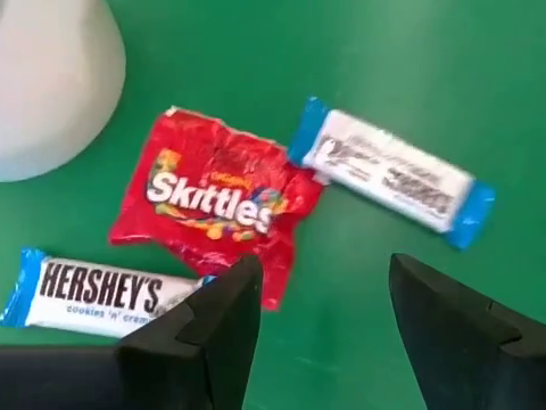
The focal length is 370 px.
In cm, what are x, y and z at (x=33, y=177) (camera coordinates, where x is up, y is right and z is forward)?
(1.3, -11.2, 18.0)

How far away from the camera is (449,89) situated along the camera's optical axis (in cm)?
17.6

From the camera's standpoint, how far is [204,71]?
18.5 cm

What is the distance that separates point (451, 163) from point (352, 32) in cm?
8.2

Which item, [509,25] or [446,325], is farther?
[509,25]

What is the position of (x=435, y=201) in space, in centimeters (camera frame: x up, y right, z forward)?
(0.2, 7.2, 15.9)

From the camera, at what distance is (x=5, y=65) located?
0.367ft

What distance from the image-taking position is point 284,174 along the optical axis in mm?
167

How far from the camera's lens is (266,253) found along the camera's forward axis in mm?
161

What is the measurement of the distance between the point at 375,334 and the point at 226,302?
0.107 metres

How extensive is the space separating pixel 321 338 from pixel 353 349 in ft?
0.047

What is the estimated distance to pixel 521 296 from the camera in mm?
156

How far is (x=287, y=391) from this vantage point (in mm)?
156

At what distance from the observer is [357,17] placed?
185mm

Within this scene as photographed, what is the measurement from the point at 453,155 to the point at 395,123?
31mm

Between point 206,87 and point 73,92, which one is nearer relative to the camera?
point 73,92

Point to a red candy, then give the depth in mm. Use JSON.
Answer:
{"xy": [215, 206], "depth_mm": 162}

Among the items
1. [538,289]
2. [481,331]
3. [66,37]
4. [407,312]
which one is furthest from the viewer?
[538,289]
